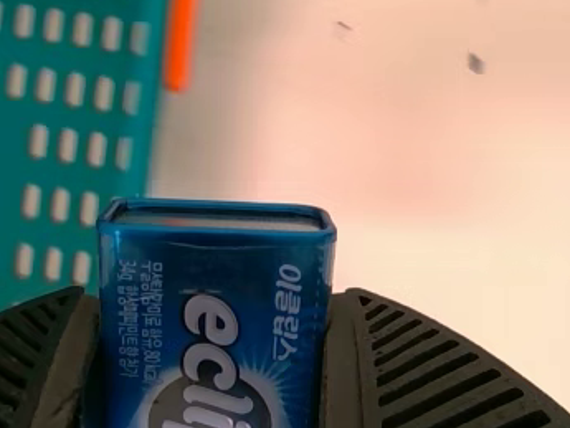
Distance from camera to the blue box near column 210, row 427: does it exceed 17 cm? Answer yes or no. no
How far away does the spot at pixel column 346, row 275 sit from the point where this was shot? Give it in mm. Depth: 272 mm.
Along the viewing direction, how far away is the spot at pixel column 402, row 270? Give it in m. Depth: 0.274 m.
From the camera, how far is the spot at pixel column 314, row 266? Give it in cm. Close to 10.7 cm.
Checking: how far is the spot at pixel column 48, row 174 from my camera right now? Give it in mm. Around 397 mm.
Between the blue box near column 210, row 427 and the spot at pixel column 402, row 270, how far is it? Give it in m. Roughly 0.175 m in a straight line.
